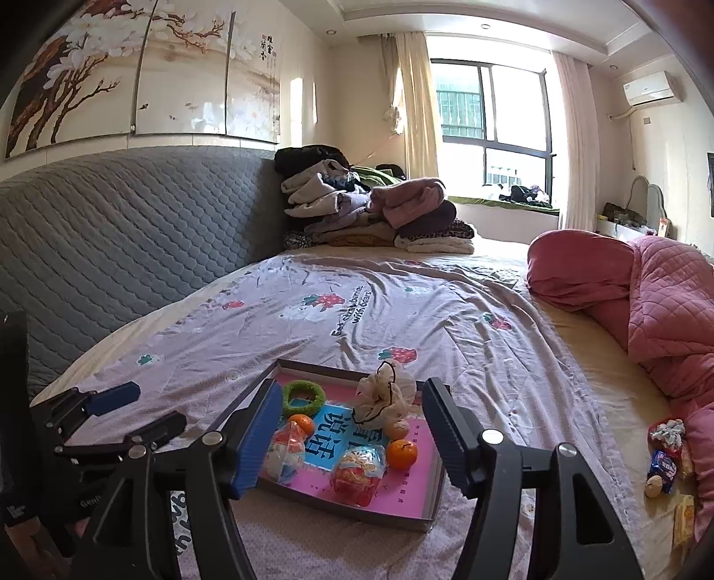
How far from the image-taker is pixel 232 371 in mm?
469

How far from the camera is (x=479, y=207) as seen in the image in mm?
2466

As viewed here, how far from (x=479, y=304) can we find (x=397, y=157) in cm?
235.6

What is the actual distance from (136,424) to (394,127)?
2915 mm

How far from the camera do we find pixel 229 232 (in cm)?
107.8

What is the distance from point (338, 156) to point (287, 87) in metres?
1.04

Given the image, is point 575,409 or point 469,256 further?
point 469,256

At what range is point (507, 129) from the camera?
8.063 feet

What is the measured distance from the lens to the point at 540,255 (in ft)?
2.36

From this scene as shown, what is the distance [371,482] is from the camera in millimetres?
243

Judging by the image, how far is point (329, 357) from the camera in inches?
20.66

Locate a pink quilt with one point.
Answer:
[661,290]

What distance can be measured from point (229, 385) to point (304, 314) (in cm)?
28.6

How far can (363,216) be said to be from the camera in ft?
4.43

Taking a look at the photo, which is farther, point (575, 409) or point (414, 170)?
point (414, 170)

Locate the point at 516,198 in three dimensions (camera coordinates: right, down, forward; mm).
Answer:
(1768, -1241, 2423)

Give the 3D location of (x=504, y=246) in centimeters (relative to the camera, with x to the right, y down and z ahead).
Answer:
(83.5, -36.1, 132.7)

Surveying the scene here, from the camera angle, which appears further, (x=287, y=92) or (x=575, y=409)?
(x=287, y=92)
